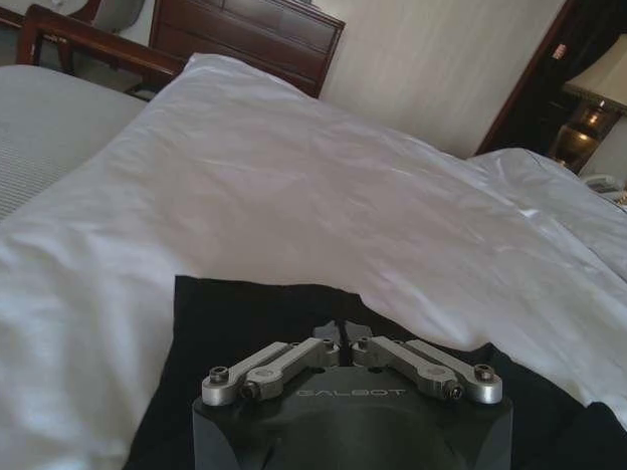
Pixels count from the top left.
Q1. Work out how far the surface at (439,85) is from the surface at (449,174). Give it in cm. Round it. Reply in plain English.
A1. Measured point to point, the surface at (439,85) and the surface at (449,174) are 244 cm apart.

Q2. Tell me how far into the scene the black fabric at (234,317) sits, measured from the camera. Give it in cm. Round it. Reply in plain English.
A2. Looking through the camera, the black fabric at (234,317) is about 32 cm away.

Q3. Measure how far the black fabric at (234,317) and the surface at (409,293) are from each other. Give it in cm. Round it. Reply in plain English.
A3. A string stretched from the black fabric at (234,317) to the surface at (409,293) would measure 24 cm.

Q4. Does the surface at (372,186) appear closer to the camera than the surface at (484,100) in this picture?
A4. Yes.

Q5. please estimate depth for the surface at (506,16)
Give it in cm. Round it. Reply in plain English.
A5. The distance from the camera to the surface at (506,16) is 302 cm.

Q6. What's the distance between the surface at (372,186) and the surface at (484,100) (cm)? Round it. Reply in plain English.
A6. As the crow flies, the surface at (372,186) to the surface at (484,100) is 307 cm.

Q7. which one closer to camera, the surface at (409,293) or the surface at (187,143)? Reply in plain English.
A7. Looking at the surface at (409,293) and the surface at (187,143), what sits nearer the lens is the surface at (409,293).

